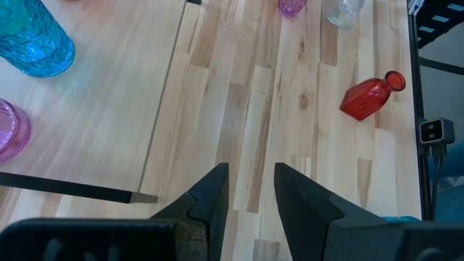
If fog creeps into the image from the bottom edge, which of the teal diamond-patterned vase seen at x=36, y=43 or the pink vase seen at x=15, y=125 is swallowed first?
the pink vase
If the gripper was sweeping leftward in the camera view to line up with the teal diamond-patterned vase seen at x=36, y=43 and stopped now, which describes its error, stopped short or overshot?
stopped short
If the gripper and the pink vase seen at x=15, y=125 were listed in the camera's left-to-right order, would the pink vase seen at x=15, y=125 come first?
yes
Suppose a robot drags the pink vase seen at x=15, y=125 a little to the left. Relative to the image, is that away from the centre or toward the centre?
away from the centre
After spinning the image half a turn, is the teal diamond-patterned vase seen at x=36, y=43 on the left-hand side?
no
